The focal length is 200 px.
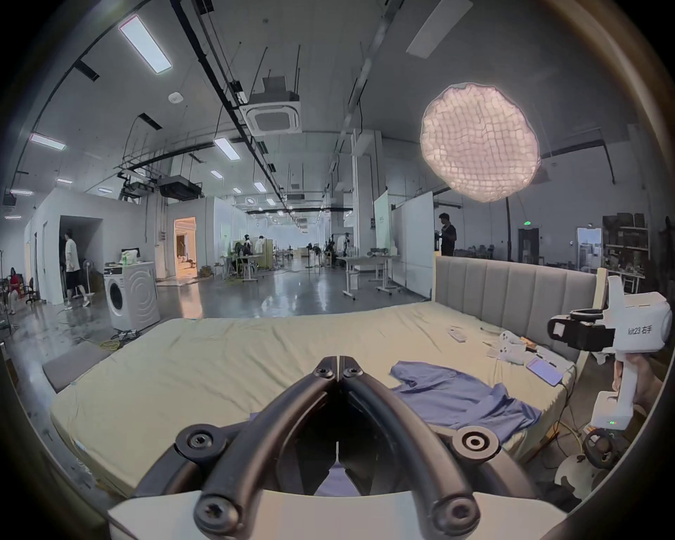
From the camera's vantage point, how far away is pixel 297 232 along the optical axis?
304.99 inches

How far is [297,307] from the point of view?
10.373 feet

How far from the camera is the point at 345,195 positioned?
26.103ft

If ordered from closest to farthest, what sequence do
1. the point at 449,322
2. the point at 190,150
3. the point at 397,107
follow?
the point at 449,322, the point at 190,150, the point at 397,107

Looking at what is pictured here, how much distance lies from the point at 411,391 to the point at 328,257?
24.436 ft

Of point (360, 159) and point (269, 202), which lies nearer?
point (360, 159)

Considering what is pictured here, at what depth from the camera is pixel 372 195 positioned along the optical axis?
20.806ft

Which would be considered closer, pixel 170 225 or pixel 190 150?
pixel 190 150

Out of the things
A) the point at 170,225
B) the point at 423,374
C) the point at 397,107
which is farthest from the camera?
the point at 170,225

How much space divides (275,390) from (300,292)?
3.622 m

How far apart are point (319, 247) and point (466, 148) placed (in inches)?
276.93

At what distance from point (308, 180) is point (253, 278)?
4937mm

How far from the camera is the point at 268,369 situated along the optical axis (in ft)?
2.111

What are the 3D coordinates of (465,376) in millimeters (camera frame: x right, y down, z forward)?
(423, 349, 513)

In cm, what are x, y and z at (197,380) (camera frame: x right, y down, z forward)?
(-48.5, 38.0, 51.4)

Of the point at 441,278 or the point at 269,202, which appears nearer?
the point at 441,278

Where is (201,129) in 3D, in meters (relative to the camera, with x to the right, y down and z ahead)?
(-4.395, -4.564, 4.391)

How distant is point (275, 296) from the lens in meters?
3.897

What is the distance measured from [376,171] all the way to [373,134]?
4.814 feet

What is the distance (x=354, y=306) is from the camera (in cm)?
306.7

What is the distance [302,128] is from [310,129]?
0.293m

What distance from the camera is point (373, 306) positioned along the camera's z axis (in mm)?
2982

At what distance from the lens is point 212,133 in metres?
4.709
